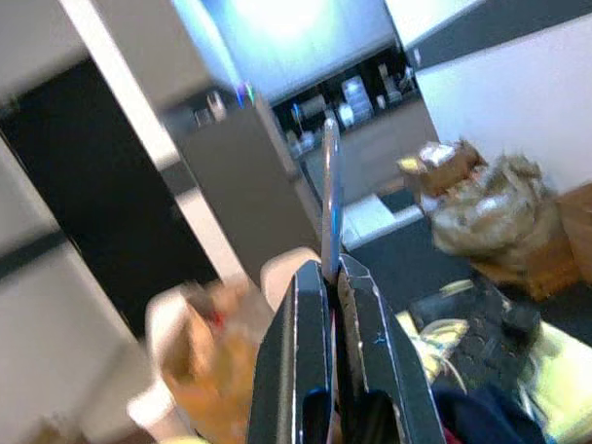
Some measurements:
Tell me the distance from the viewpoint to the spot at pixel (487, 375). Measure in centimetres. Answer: Roughly 52.5 cm.
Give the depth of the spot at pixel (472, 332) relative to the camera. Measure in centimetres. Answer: Roughly 57.9 cm.
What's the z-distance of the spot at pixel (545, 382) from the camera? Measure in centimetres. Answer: Roughly 53.5 cm.
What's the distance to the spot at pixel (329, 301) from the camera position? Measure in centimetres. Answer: Roughly 9.3 cm.
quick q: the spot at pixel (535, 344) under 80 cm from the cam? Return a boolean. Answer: True
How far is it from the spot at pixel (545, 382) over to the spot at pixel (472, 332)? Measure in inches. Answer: Roughly 4.2 in.
